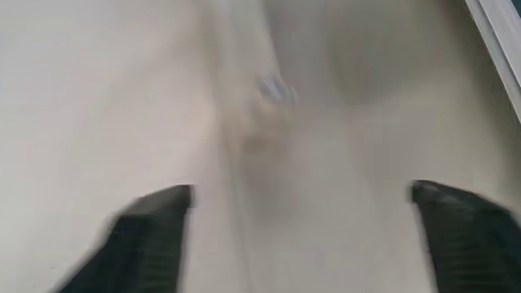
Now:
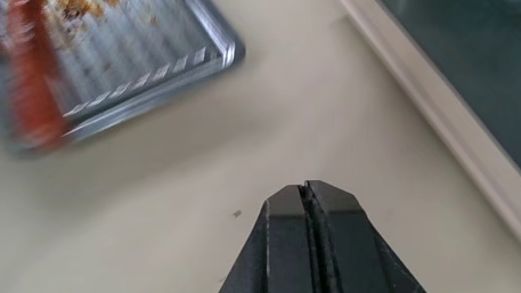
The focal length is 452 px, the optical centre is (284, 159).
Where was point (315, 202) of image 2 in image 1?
on the gripper
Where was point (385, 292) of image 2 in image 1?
on the gripper
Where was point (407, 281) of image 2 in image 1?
on the gripper
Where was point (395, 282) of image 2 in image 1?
on the gripper
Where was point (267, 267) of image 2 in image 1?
on the gripper
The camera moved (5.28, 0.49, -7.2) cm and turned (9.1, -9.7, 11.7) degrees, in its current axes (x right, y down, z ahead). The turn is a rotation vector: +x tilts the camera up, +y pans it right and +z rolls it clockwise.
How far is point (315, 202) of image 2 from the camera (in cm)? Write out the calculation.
Match in image 1: it moves with the camera, so can't triangulate
Depth by eye ~ 8.4 cm
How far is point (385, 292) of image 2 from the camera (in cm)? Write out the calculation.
Match in image 1: it moves with the camera, so can't triangulate
Depth by eye ~ 6.4 cm
